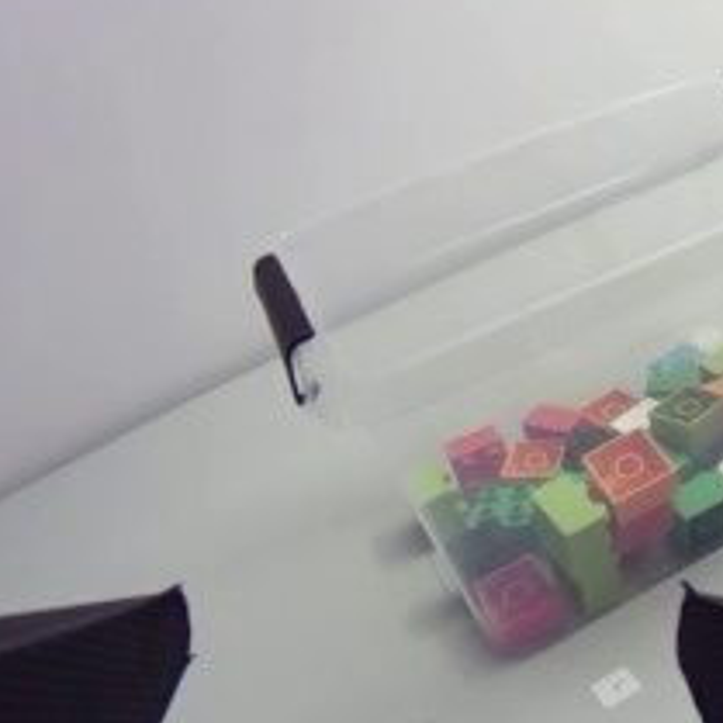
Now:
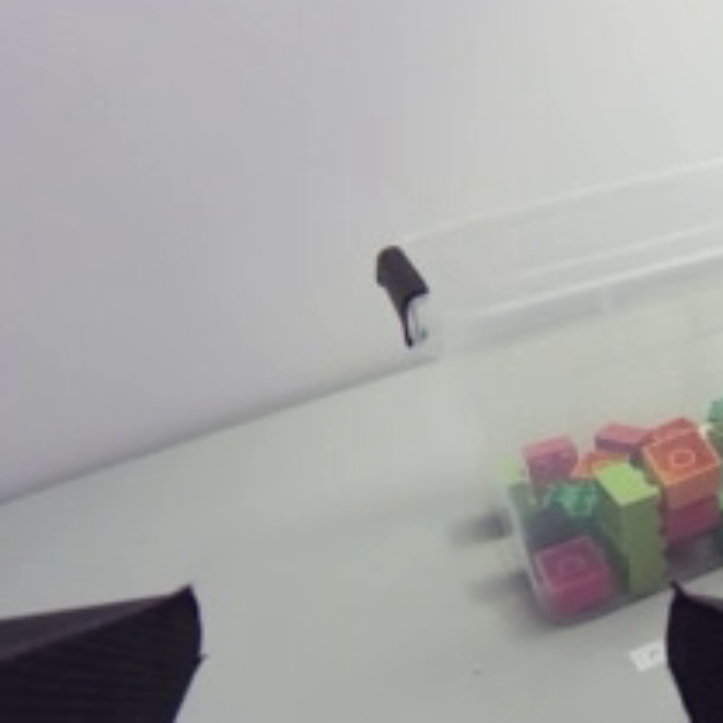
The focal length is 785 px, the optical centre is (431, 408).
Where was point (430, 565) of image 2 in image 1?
[362, 587]
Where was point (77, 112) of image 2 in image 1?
out of view
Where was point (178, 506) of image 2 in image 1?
[90, 534]
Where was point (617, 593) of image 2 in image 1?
[572, 616]
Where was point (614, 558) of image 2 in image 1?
[564, 584]
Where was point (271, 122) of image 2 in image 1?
[131, 97]
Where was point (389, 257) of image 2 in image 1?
[266, 269]
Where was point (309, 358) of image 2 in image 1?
[206, 343]
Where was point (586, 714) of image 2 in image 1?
out of view
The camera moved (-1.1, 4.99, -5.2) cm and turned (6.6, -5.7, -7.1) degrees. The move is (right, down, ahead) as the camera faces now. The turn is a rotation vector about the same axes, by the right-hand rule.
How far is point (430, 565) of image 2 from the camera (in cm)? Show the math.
Match in image 1: (362, 587)
Lens distortion: small
Corrected for the turn = (362, 587) rotated by (-6.6, 5.7, 7.1) degrees = (411, 678)
Disparity in y = 678 - 565 = 113 px
Pixels from centre = 678 - 408 = 270 px
Depth = (focal length * move down - pixels from centre * move ahead) / disparity = (785 * 4.99 - 270 * (-5.2)) / 113 = (3917.15 - (-1404)) / 113 = 5321.15 / 113 = 47.1 cm
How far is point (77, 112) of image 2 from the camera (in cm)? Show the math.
Match in image 1: out of view, so can't triangulate
Depth ≈ 61.4 cm
